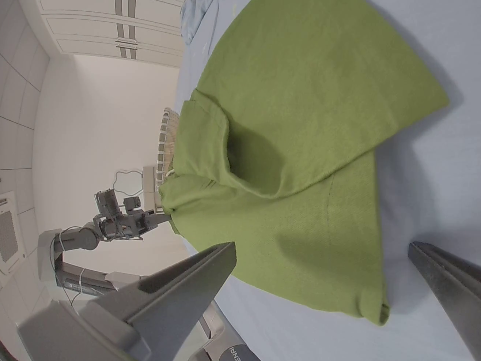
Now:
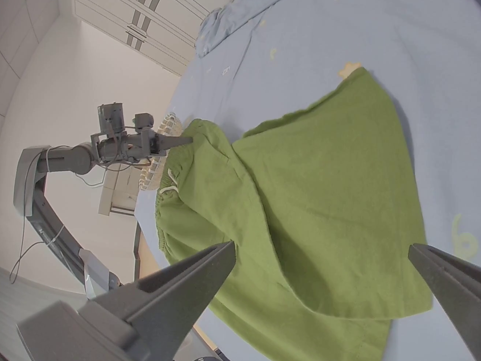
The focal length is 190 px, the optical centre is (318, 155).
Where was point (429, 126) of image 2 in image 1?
[438, 25]
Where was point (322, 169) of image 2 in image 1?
[278, 139]
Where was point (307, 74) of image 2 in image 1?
hidden
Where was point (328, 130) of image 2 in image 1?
[280, 78]
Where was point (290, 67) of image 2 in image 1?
hidden
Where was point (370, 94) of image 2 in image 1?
[330, 6]
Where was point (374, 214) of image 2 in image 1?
[357, 205]
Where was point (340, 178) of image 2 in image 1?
[301, 148]
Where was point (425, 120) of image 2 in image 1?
[428, 18]
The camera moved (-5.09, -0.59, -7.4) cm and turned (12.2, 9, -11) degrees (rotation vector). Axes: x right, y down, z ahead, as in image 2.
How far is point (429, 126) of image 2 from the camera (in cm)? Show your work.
Same point in image 1: (438, 25)
Lens distortion: too large to triangulate
Depth by eye ≈ 16.2 cm
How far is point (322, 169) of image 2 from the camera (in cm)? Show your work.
Same point in image 1: (278, 139)
Lens distortion: small
With the camera's turn undone = (278, 139) rotated by (-12.2, -9, 11) degrees = (246, 169)
Disparity in x = 246 - 322 = -76 px
Pixels from centre = 246 - 318 = -72 px
Depth = (focal length × move right - pixels from centre × move ahead) / disparity = (190 × (-5.09) - (-72) × (-7.4)) / (-76) = (-967.1 - 532.8) / (-76) = -1499.9 / (-76) = 19.7 cm
